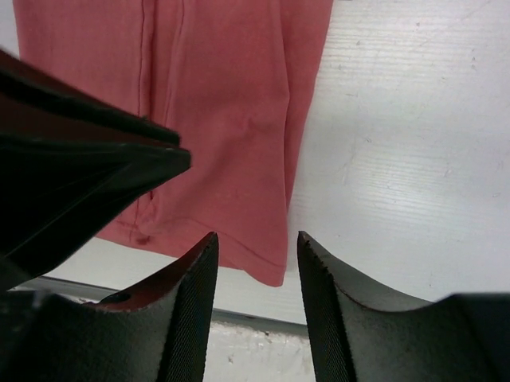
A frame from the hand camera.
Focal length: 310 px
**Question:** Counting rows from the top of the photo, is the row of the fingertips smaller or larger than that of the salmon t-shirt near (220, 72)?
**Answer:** Larger

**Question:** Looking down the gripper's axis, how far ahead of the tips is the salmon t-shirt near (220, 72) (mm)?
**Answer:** 141 millimeters

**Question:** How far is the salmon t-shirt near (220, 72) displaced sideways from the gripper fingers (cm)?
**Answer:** Left 3.0 centimeters

